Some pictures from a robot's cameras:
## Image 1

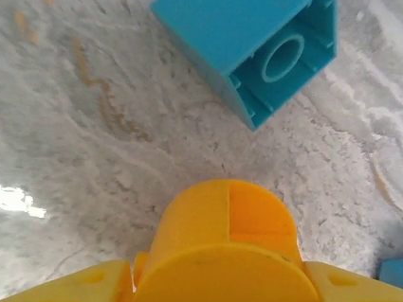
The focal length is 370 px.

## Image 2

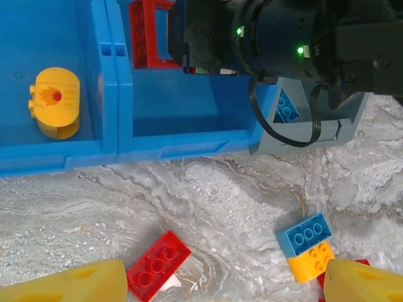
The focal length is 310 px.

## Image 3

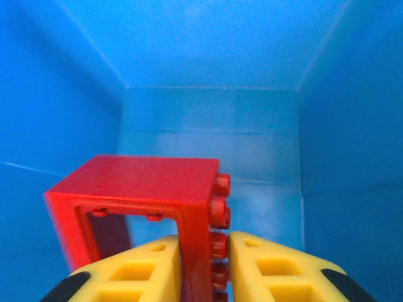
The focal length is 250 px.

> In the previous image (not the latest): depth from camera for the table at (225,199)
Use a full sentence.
Measured from the camera, the table at (225,199) is 14.1 in away.
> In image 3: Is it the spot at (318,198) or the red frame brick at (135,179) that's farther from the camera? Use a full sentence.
Depth comparison of the spot at (318,198) and the red frame brick at (135,179): the farther is the spot at (318,198).
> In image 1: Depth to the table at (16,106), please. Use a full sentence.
Relative to the camera, the table at (16,106) sits at a depth of 3.8 in.
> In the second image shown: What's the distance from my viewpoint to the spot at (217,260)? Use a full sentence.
From where the picture was taken, the spot at (217,260) is about 12.9 in away.
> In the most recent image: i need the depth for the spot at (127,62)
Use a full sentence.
Along the camera's viewing axis, the spot at (127,62) is 5.9 in out.
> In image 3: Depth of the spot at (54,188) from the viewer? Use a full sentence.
The depth of the spot at (54,188) is 3.0 in.
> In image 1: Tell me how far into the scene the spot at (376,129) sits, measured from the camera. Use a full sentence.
The spot at (376,129) appears at a camera distance of 4.8 in.
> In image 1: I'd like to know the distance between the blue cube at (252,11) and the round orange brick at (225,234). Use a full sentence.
The direct distance between the blue cube at (252,11) and the round orange brick at (225,234) works out to 1.8 in.
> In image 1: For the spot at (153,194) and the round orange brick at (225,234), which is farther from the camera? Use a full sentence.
Of the spot at (153,194) and the round orange brick at (225,234), the one with the larger depth is the spot at (153,194).
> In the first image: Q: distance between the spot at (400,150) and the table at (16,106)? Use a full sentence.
A string stretched from the spot at (400,150) to the table at (16,106) would measure 4.7 in.
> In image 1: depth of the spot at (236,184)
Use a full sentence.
The camera is separated from the spot at (236,184) by 3.9 in.
